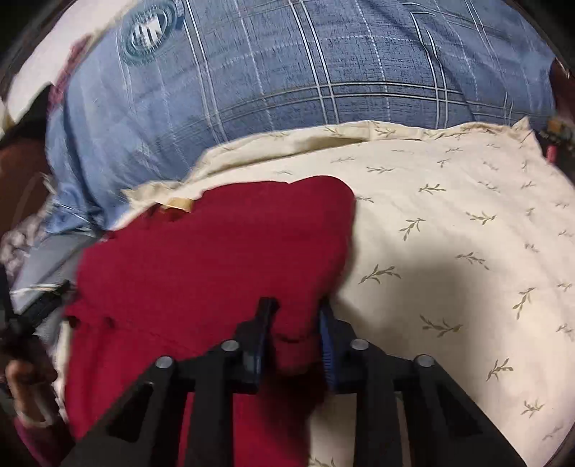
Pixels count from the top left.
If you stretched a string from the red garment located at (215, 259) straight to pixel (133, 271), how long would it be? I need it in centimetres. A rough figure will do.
11 cm
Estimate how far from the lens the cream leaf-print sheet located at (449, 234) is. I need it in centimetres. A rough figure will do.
13 cm
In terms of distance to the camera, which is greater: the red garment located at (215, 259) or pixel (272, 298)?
The red garment located at (215, 259)
